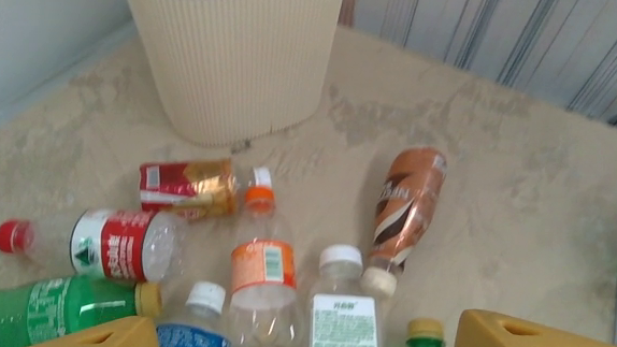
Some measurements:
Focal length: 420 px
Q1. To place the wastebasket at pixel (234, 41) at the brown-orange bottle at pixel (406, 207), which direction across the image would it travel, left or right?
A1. Right

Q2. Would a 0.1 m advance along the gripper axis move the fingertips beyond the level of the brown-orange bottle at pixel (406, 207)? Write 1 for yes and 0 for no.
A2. 0

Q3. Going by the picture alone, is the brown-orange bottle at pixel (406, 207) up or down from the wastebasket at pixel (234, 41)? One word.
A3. Down

